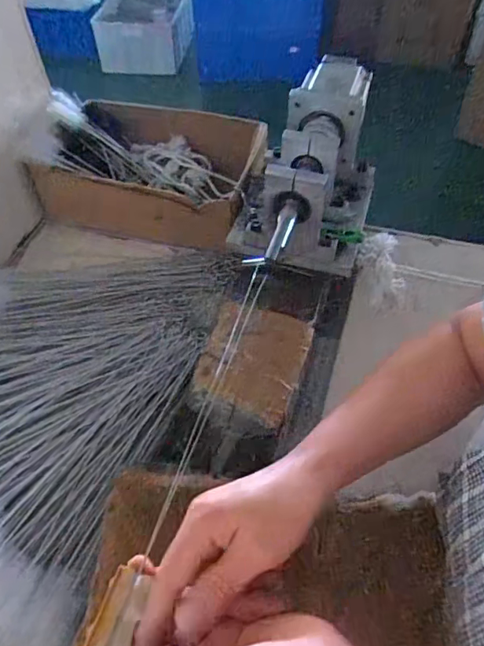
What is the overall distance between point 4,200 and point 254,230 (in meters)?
0.336

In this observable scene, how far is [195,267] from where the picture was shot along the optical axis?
0.629 meters

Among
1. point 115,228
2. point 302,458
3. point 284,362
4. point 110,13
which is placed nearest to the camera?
point 302,458

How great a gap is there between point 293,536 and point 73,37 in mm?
2573

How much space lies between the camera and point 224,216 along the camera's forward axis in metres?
0.611

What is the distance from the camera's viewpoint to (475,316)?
395mm

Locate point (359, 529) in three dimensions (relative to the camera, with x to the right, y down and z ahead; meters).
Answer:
(0.104, 0.181, 0.444)

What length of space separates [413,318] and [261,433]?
0.266 m

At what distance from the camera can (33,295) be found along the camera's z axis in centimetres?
55.7

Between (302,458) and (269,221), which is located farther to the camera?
(269,221)

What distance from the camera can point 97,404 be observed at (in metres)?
0.474

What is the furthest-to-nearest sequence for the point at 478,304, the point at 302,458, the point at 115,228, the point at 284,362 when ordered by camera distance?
the point at 115,228
the point at 284,362
the point at 478,304
the point at 302,458

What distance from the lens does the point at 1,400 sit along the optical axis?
45.8 cm

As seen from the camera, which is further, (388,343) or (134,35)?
(134,35)

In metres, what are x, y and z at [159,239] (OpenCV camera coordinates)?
(-0.110, -0.112, 0.665)

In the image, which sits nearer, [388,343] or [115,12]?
[388,343]

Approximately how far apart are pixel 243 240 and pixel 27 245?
301mm

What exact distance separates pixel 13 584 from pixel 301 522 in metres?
0.220

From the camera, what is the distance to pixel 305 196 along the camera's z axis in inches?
19.08

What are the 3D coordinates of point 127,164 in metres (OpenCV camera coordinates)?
(-0.155, -0.215, 0.674)

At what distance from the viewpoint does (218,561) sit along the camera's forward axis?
0.959ft

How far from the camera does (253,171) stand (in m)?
0.631

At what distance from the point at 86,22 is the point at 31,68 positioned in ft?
6.545
